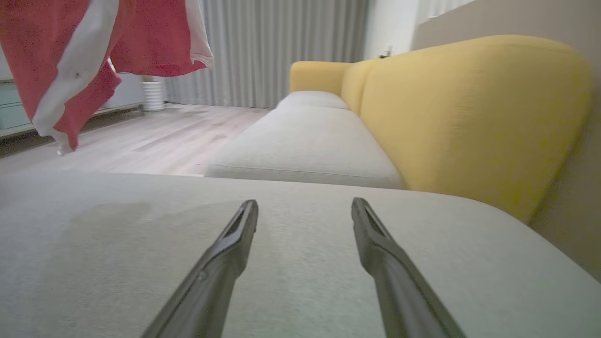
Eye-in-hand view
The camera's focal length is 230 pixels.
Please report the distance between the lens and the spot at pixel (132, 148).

It's roughly 1.699 m from the lens.

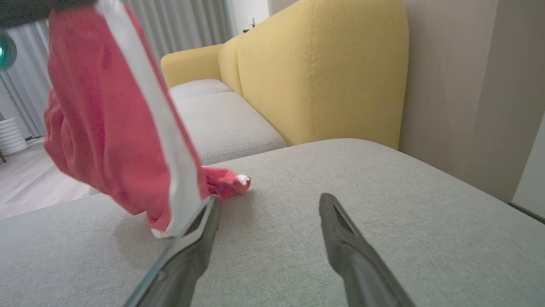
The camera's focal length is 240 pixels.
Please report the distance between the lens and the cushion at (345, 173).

It's roughly 0.377 m from the lens.

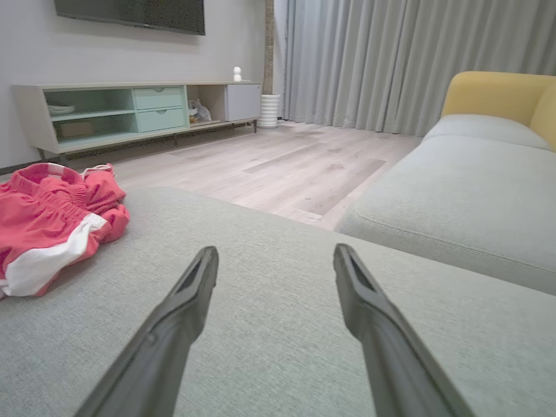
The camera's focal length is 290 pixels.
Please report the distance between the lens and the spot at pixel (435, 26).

It's roughly 2.967 m from the lens.

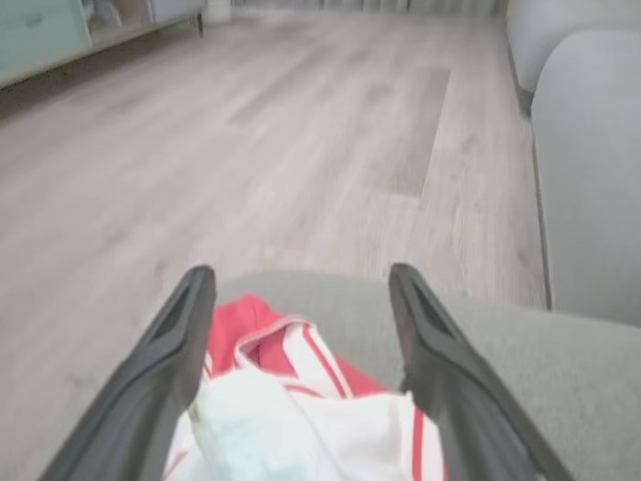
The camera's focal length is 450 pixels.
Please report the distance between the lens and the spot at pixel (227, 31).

It's roughly 2.724 m from the lens.

